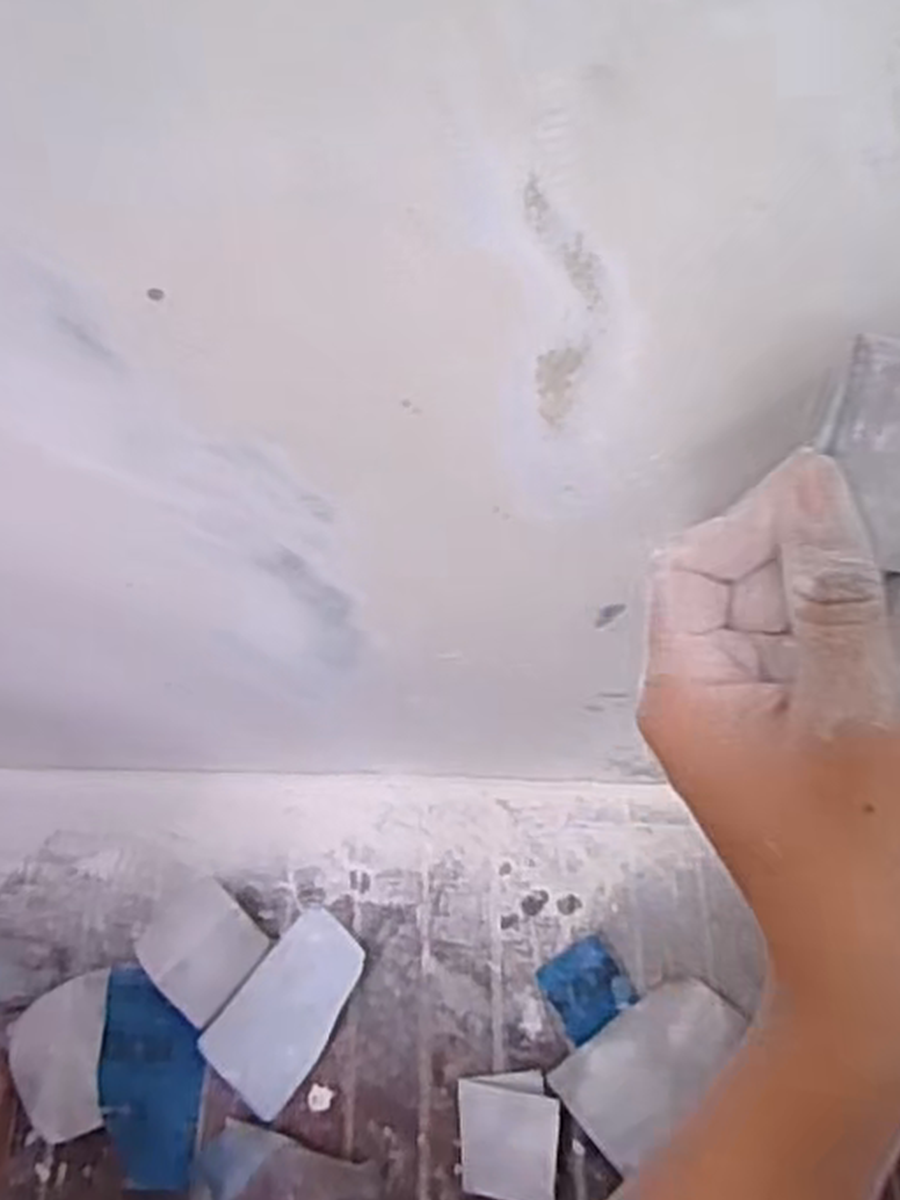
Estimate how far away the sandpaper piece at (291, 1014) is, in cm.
57.1
